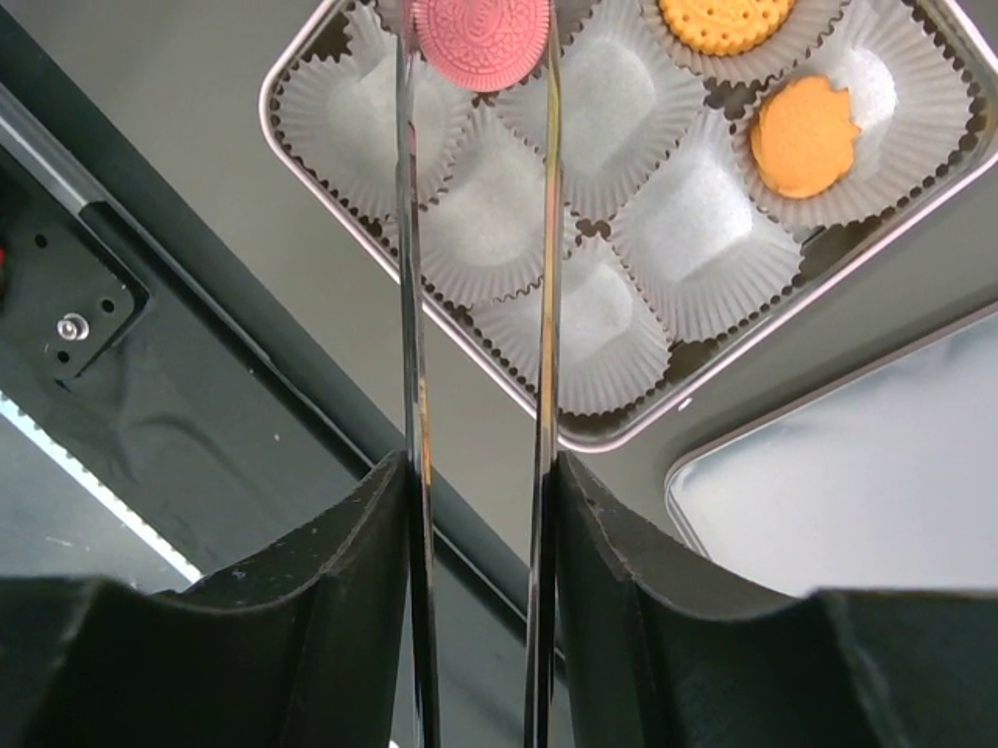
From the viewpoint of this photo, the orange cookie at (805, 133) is 21.8 centimetres away.
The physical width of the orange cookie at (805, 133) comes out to 3.8 centimetres.
